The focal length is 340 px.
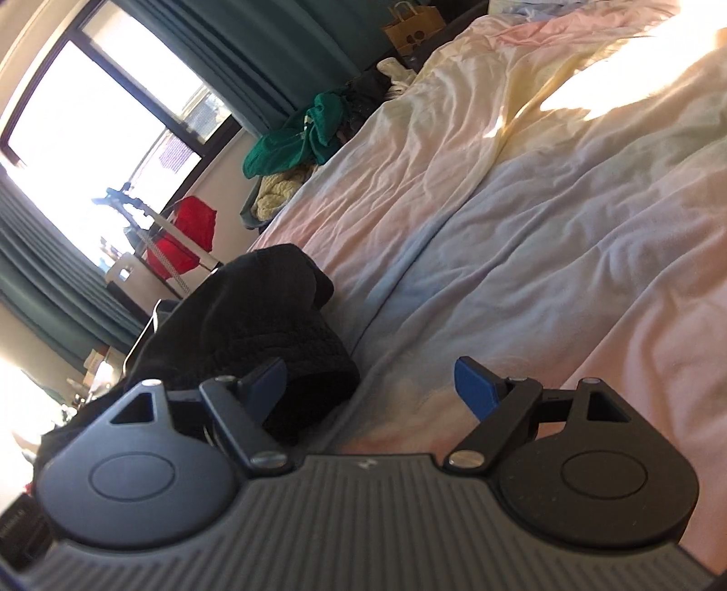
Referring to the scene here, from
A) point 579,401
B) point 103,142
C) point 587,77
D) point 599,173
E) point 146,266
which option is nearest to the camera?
point 579,401

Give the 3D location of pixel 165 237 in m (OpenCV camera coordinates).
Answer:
(-0.862, -0.188, 1.232)

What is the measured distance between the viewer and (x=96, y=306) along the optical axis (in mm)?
1505

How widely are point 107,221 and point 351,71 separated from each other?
5.557 ft

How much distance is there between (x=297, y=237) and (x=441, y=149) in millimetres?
277

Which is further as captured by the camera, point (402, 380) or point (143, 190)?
point (143, 190)

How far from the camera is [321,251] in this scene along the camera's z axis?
0.484 m

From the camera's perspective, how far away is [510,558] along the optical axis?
3.3cm

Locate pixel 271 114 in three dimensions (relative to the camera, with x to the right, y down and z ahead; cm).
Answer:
(-48.6, -82.3, 147.2)

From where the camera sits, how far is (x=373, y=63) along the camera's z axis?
60.54 inches

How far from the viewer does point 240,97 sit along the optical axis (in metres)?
1.372

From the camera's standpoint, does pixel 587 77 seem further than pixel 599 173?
Yes

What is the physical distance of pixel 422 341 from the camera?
0.256 metres

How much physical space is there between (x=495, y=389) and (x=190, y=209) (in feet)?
4.859

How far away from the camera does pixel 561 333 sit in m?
0.181

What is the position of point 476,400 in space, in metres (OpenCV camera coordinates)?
(0.037, 0.041, 0.109)

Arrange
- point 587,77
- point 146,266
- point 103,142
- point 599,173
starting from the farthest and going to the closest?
point 103,142 → point 146,266 → point 587,77 → point 599,173

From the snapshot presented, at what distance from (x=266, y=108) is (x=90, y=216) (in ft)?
4.311

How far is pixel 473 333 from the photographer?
0.744 feet

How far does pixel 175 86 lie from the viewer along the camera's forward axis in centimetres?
139.3

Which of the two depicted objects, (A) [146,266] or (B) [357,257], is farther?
(A) [146,266]

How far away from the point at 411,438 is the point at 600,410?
154 mm

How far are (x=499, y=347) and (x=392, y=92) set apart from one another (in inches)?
48.28
